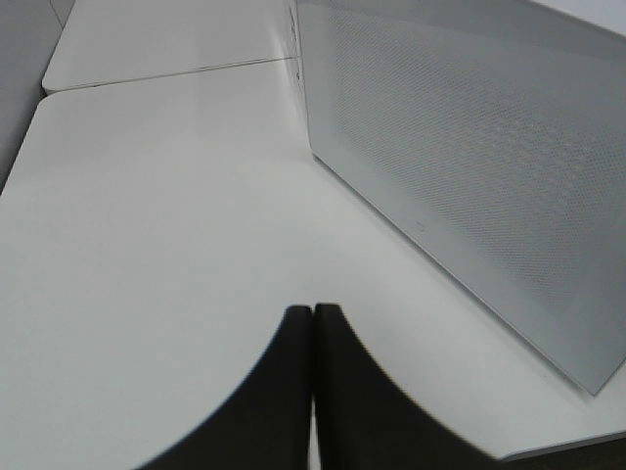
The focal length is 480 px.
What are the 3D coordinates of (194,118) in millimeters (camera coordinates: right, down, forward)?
(-155, -126, 642)

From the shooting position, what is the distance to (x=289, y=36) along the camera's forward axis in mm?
761

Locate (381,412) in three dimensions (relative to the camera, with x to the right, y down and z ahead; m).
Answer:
(0.011, 0.030, 0.073)

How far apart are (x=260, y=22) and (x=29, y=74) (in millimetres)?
363

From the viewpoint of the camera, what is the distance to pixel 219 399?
1.250 feet

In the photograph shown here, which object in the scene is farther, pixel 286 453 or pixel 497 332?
pixel 497 332

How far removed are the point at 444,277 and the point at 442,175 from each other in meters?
0.115

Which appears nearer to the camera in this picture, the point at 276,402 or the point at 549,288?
the point at 276,402

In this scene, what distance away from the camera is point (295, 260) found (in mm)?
467

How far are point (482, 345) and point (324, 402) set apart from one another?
33.8 cm

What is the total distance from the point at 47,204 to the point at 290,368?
0.553m

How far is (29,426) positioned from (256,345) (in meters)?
0.184

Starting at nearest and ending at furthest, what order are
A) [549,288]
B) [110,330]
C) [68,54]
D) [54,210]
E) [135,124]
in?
1. [549,288]
2. [110,330]
3. [54,210]
4. [135,124]
5. [68,54]

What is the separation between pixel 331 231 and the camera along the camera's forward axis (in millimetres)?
488

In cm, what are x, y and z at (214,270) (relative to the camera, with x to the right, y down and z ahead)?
(-9.3, 5.5, 46.7)

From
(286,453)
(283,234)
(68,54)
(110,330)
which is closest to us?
(286,453)

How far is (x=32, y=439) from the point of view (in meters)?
0.372

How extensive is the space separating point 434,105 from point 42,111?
1.916 feet

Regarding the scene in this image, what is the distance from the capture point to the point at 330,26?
16.29 inches

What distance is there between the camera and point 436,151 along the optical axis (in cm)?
36.2

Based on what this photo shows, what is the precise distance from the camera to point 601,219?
266 millimetres

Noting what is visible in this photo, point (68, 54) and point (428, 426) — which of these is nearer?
point (428, 426)

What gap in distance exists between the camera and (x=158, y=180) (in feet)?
1.852
